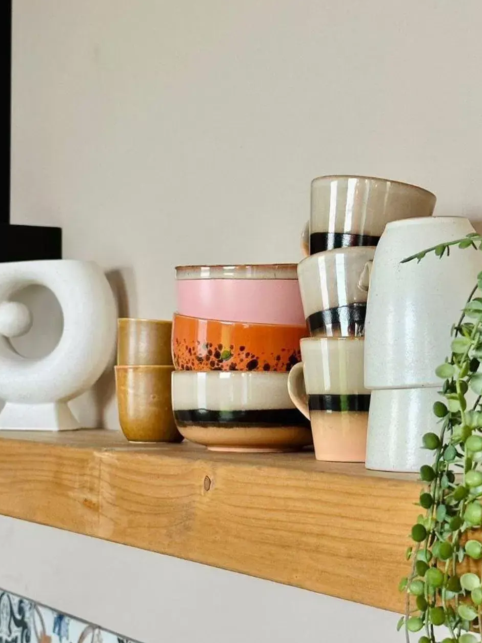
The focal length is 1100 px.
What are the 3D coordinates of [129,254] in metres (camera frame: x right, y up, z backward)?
(-0.14, 0.08, -1.40)

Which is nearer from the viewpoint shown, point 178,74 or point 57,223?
point 178,74

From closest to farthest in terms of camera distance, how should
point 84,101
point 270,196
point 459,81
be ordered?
point 459,81 → point 270,196 → point 84,101

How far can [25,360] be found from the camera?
136cm

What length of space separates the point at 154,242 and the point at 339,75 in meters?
0.38

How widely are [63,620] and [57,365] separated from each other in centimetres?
46

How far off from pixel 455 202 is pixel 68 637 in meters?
0.95

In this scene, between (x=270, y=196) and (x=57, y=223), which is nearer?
(x=270, y=196)

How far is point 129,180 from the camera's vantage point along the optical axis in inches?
55.6

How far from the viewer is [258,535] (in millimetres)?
741

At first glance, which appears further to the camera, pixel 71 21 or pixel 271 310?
pixel 71 21

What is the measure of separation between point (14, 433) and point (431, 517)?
78 centimetres

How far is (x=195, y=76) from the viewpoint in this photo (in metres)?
1.29

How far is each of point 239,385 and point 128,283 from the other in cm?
52

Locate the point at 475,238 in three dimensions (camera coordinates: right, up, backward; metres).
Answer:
(0.13, 0.05, -0.63)

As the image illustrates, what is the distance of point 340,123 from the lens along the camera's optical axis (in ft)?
3.45

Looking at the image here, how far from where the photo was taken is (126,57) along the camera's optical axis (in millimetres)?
1439

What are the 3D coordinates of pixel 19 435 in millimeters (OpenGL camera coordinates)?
(-243, -126, -1215)

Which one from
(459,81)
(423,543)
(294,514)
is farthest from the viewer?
(459,81)

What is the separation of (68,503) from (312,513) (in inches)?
14.2

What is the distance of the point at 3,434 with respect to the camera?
1246 mm

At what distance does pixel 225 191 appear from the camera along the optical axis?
122 centimetres

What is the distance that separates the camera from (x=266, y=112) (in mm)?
1161
